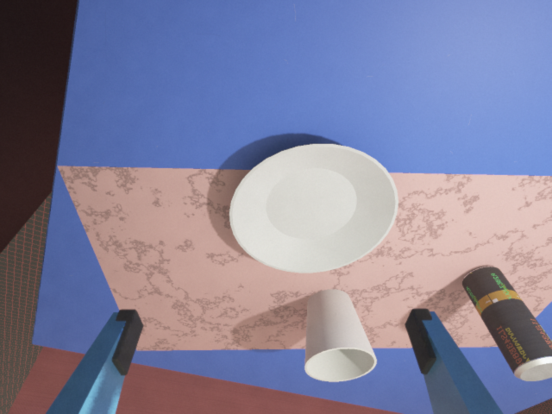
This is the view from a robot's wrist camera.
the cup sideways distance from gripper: 7.4 cm right
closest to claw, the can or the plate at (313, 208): The plate
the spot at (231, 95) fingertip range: 21.8 cm
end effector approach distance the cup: 14.3 cm
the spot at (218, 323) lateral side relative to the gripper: Left
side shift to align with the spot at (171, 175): 10.8 cm left
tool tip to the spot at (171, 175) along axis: 21.2 cm
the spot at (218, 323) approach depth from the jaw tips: 21.1 cm
